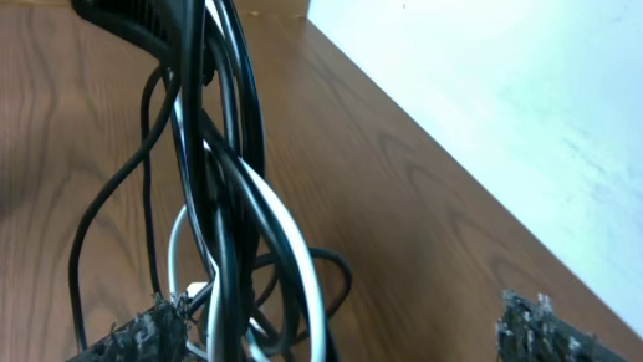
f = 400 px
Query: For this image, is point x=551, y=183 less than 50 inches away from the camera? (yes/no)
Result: Yes
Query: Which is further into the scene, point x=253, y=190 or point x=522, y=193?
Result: point x=522, y=193
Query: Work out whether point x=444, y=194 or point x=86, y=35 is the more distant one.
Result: point x=86, y=35
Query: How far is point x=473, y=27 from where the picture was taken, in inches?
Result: 25.3
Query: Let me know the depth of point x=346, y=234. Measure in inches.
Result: 20.4
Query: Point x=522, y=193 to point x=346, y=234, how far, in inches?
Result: 11.6
